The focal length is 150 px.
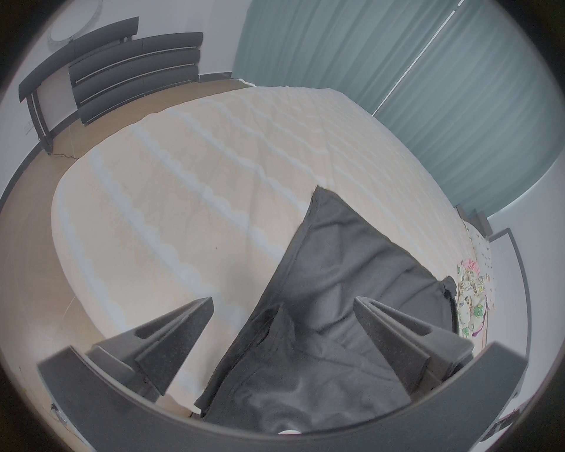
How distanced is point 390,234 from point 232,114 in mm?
395

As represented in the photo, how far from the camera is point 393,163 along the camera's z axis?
47.4cm

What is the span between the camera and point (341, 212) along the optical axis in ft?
0.687

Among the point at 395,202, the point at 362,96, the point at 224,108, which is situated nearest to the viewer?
the point at 224,108

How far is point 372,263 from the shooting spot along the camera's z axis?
195 millimetres

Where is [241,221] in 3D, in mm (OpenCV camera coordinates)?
(-45, -5, 168)

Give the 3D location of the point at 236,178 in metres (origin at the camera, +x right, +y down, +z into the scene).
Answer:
(-0.060, -0.063, 0.193)

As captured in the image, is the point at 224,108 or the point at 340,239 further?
the point at 224,108

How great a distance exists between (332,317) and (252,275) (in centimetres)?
9.6

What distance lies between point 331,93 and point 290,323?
1090 mm

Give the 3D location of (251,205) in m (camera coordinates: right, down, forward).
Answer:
(-0.037, -0.024, 0.181)

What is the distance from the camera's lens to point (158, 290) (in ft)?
0.355

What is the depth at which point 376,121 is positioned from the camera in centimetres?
77.6

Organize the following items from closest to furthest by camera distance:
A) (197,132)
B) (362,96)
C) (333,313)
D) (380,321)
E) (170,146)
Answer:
(380,321)
(333,313)
(170,146)
(197,132)
(362,96)

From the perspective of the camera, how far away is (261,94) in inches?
13.37

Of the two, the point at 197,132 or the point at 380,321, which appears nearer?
the point at 380,321

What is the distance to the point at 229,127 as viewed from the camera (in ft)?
0.775

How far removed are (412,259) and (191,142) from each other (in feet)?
1.458

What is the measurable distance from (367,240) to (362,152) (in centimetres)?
30.8

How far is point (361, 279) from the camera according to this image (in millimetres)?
176

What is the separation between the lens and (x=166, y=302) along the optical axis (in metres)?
0.107

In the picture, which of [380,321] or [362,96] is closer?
[380,321]

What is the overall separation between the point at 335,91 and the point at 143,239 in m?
1.244
